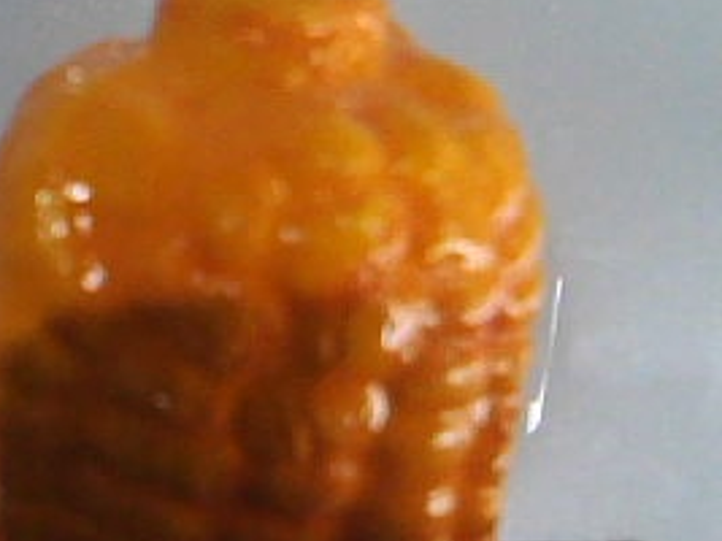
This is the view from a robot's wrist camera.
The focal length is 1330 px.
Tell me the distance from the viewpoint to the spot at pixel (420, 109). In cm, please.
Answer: ~9.3 cm
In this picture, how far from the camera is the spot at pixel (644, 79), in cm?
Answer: ~13.6 cm
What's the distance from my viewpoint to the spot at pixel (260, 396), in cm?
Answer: ~9.0 cm
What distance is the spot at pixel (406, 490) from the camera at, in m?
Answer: ~0.095 m
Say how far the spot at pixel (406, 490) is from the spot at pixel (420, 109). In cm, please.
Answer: ~2.7 cm
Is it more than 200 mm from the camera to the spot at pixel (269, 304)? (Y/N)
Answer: N
